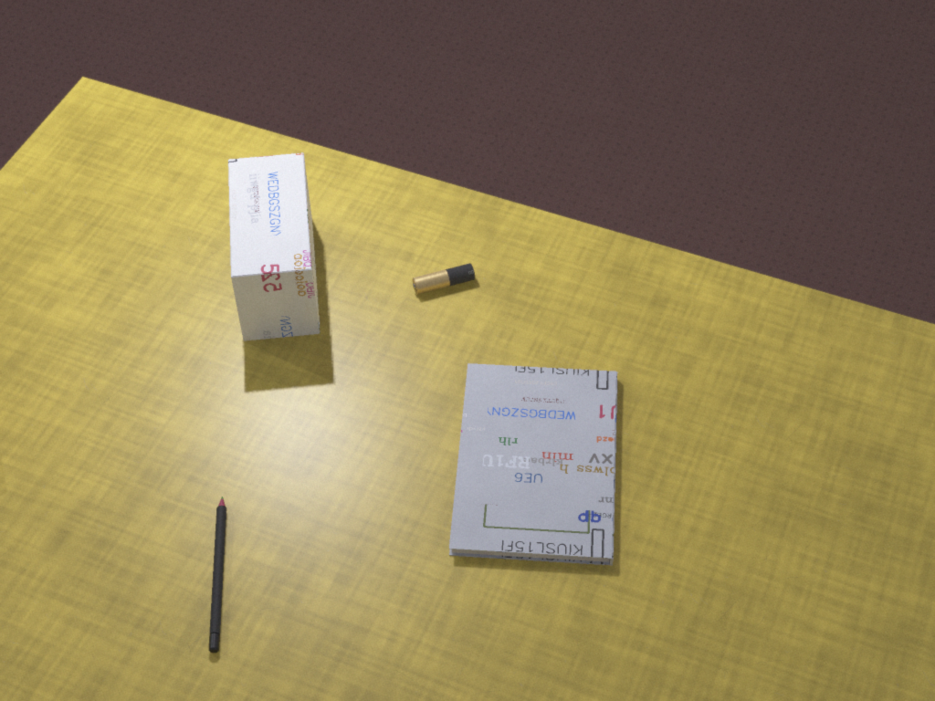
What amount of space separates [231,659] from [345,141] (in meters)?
1.52

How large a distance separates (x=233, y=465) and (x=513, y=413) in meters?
0.21

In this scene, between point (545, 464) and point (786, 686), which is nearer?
point (786, 686)

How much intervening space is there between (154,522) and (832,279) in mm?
1392

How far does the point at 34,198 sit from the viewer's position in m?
1.35

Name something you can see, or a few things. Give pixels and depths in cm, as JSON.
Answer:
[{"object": "book", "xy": [536, 465], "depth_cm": 115.3}, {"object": "box", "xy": [272, 247], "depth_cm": 120.5}]

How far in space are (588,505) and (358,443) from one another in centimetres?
18.3

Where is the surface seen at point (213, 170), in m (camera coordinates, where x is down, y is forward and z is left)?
(-0.159, 1.372, 0.224)

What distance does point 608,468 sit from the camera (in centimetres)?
115.0

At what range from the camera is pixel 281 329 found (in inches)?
48.83

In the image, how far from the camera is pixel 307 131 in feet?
8.19

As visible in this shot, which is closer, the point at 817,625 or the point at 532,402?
the point at 817,625

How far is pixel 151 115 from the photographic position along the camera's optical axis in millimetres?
1419

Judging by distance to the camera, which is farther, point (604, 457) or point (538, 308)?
point (538, 308)

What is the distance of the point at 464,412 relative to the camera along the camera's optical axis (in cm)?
118.6

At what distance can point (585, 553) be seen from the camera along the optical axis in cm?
110.4

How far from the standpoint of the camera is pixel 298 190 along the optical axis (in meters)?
1.25

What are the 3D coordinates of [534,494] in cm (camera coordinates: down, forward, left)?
(10.5, 113.7, -4.9)
